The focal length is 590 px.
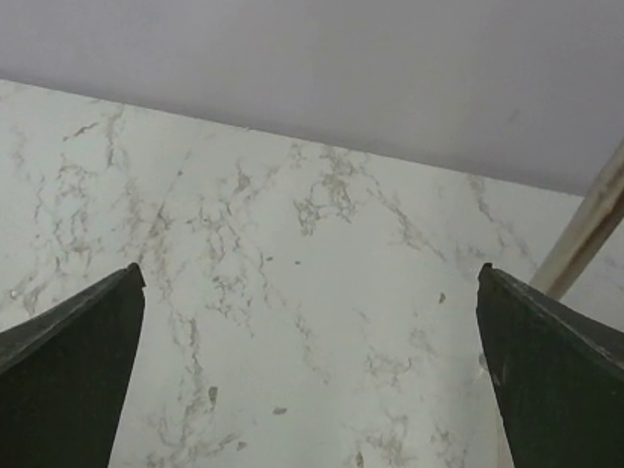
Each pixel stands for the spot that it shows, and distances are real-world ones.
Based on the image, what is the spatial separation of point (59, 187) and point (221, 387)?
0.926ft

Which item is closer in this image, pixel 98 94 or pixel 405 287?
pixel 405 287

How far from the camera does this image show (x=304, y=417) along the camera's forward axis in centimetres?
48.7

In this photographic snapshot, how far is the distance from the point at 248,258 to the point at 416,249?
0.554 ft

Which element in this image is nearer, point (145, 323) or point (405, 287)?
point (145, 323)

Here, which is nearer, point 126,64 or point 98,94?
point 126,64

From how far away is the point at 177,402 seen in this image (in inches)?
19.14

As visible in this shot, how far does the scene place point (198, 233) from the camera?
593 mm

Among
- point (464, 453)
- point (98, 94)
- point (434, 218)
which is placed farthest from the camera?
point (98, 94)

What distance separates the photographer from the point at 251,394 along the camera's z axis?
1.623 ft

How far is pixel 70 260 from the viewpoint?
0.560 m

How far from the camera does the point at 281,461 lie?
465mm

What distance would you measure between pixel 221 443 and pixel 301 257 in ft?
0.627

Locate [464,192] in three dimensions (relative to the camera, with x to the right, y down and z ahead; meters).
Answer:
(0.170, -0.047, 0.656)

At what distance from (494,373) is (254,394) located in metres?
0.383

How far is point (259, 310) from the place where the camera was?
21.43 inches

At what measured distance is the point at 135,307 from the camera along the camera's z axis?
146mm

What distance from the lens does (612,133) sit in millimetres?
611

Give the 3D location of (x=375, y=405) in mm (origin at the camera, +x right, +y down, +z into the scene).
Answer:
(53, 142, 497)

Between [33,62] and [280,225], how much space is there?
1.205 feet

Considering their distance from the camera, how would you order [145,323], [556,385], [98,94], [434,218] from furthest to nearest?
[98,94]
[434,218]
[145,323]
[556,385]

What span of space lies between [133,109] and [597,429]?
0.682 m

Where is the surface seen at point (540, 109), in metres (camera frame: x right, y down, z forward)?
(0.238, -0.130, 0.606)
